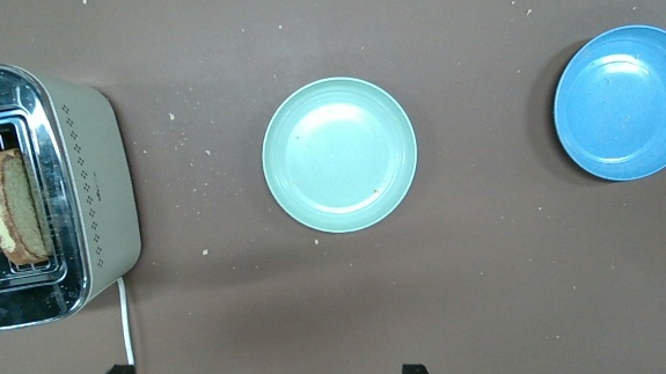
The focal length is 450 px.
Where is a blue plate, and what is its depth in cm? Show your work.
Location: (616, 100)
Edge pixels: (609, 30), (609, 180)
Apparent size = 180 − 30 = 150 px
True size ≈ 19.2 cm
Depth = focal length × true size / apparent size = 450 × 19.2 / 150 = 57.6 cm
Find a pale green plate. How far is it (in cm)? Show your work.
Location: (341, 153)
Edge pixels: (339, 78), (339, 233)
Apparent size = 233 − 78 = 155 px
True size ≈ 19.9 cm
Depth = focal length × true size / apparent size = 450 × 19.9 / 155 = 57.8 cm
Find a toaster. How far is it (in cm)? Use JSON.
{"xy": [100, 193], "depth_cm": 47.6}
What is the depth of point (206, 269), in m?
0.61
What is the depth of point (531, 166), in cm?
60.6
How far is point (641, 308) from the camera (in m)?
0.64
